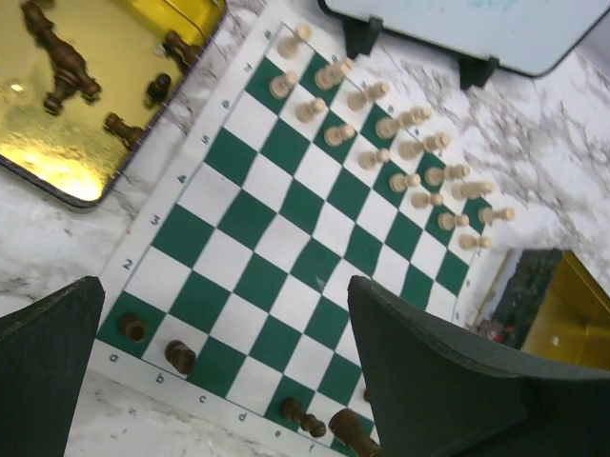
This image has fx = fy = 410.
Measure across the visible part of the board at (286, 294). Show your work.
Physical size ≈ 34.2 cm
Edge pixels: (209, 420), (406, 100)
Apparent size = sqrt((406 - 209)^2 + (420 - 100)^2) = 376 px
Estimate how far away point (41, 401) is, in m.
0.103
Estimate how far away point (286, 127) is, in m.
0.348
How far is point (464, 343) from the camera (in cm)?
8.5
